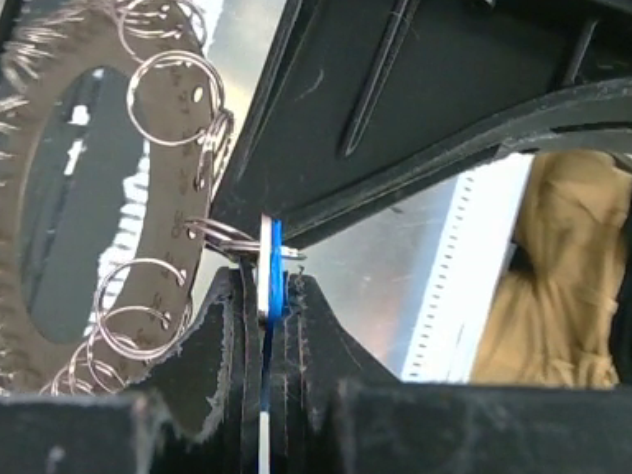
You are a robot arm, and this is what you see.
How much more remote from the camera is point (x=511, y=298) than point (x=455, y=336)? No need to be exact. about 30 cm
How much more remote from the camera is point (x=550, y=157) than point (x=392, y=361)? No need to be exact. about 36 cm
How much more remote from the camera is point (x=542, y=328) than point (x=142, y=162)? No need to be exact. about 59 cm
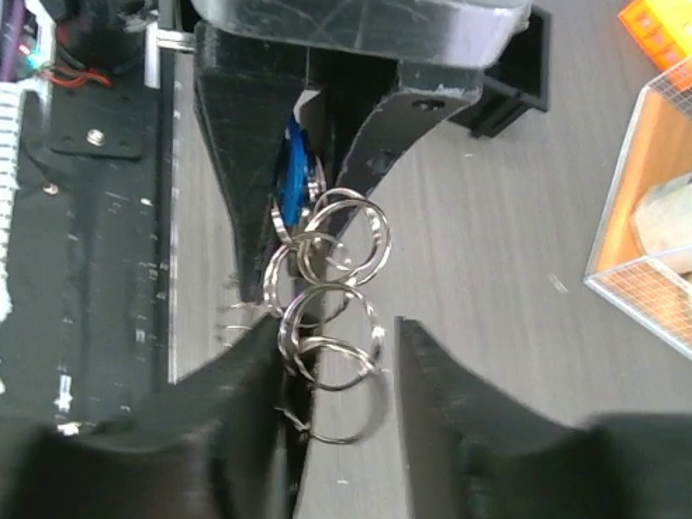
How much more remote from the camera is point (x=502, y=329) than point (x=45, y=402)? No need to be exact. about 15 cm
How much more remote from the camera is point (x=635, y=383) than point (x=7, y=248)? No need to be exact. about 17 cm
